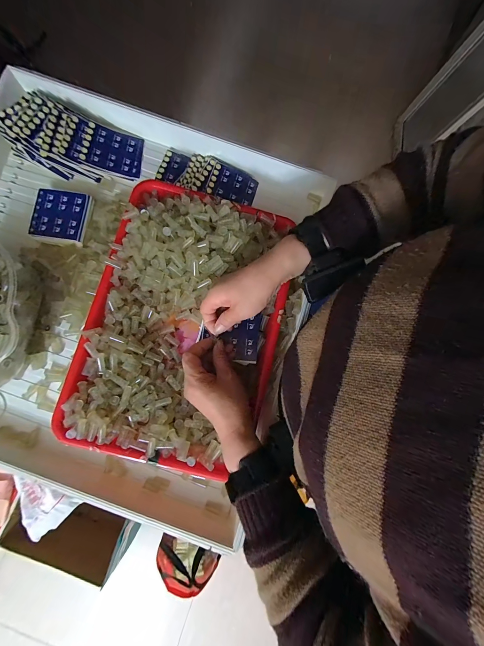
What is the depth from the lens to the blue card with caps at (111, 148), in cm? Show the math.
Edge pixels: (90, 143), (142, 161)
Physical size across the view ≈ 9.3 cm
Size in pixels = sqrt((142 - 90)^2 + (161 - 143)^2) = 55 px
Focal length ≈ 260 px
Depth = focal length * physical size / size in pixels = 260 * 9.3 / 55 = 44.0 cm
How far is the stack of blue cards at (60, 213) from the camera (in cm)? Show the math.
Edge pixels: (33, 210), (86, 223)
Physical size across the view ≈ 8.8 cm
Size in pixels = sqrt((86 - 33)^2 + (223 - 210)^2) = 55 px
Depth = focal length * physical size / size in pixels = 260 * 8.8 / 55 = 41.6 cm
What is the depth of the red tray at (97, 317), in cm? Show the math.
Edge pixels: (204, 194), (129, 461)
Physical size across the view ≈ 39.3 cm
Size in pixels = sqrt((204 - 129)^2 + (461 - 194)^2) = 277 px
Depth = focal length * physical size / size in pixels = 260 * 39.3 / 277 = 36.9 cm
